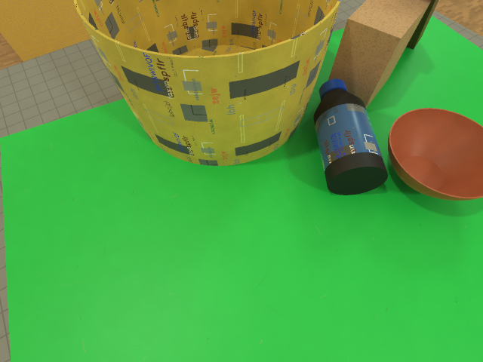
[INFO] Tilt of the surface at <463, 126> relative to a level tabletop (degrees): 69 degrees
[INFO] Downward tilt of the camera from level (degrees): 60 degrees
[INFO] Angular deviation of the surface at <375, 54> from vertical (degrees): 0 degrees
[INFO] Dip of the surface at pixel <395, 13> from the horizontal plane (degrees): 0 degrees
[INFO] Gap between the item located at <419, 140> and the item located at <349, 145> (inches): 0.3 inches
